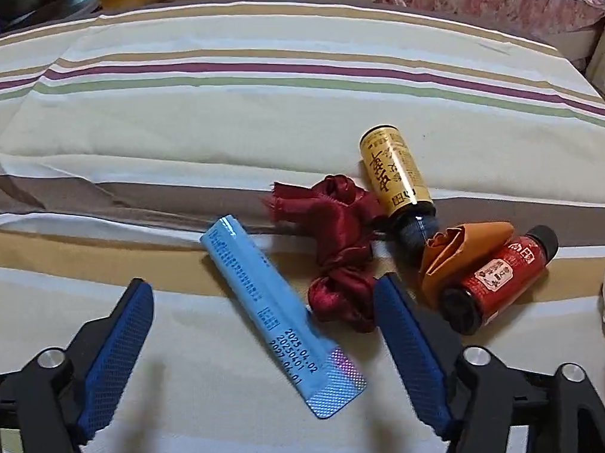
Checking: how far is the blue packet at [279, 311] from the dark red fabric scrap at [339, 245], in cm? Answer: 3.4
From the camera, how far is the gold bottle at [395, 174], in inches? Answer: 6.4
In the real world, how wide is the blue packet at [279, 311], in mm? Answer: 20
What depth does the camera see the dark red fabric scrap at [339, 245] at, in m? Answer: 0.137
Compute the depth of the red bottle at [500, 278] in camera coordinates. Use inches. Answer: 4.8
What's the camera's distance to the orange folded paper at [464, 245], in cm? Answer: 11.9
